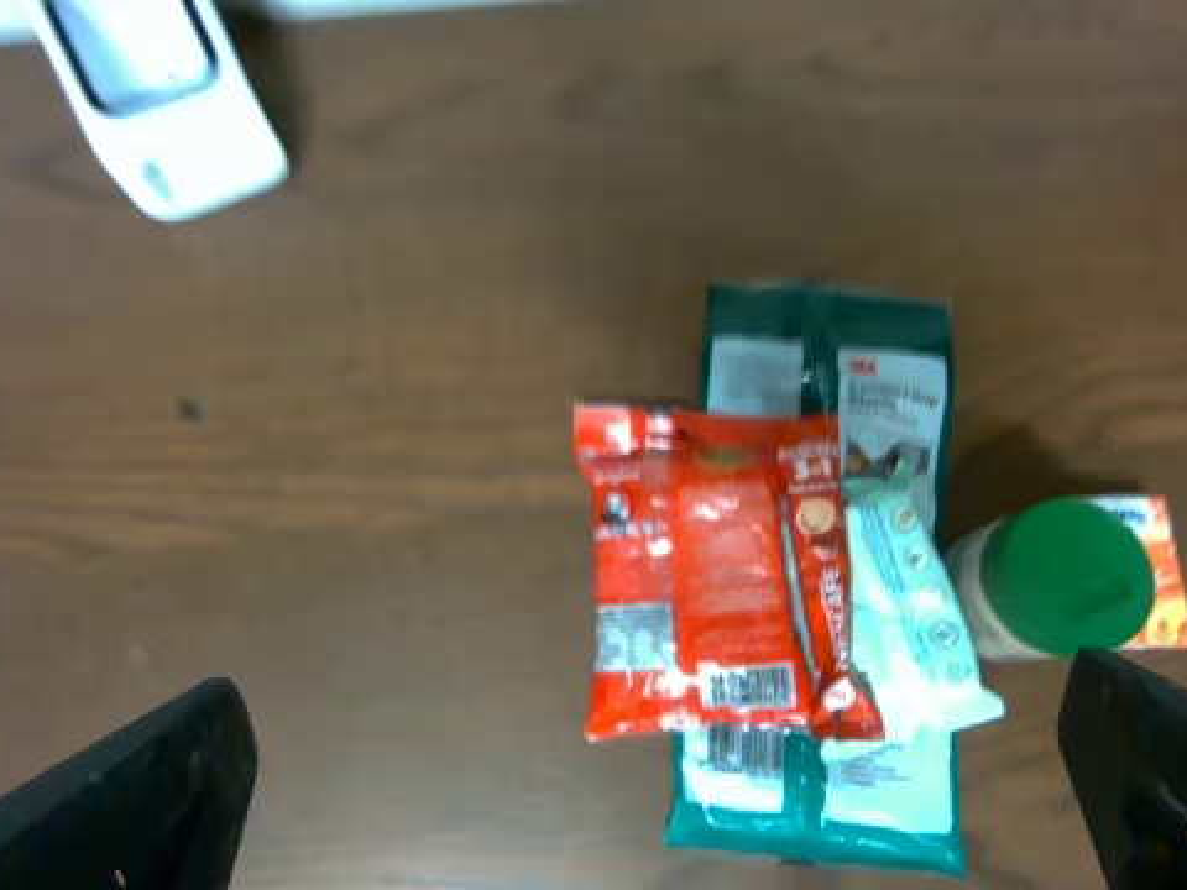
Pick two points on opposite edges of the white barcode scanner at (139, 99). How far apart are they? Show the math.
Actual size: about 8.7 cm
Opposite edges: (83, 126), (235, 54)
Apparent size = sqrt((235 - 83)^2 + (126 - 54)^2) = 168 px
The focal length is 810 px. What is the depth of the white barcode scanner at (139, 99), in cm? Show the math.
Depth = focal length * actual size / apparent size = 810 * 8.7 / 168 = 41.9 cm
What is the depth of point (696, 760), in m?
0.380
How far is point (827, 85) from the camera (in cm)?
51.3
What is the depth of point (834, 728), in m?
0.356
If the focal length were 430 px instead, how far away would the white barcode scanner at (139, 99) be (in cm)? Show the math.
Depth = focal length * actual size / apparent size = 430 * 8.7 / 168 = 22.3 cm
